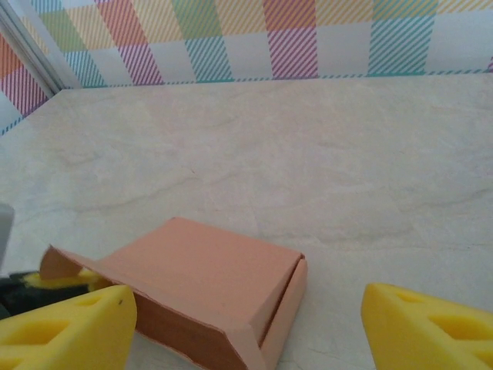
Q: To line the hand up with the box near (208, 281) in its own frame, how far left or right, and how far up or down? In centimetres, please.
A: Left: 3 cm, down: 9 cm.
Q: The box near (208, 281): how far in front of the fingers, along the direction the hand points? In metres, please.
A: About 0.10 m.
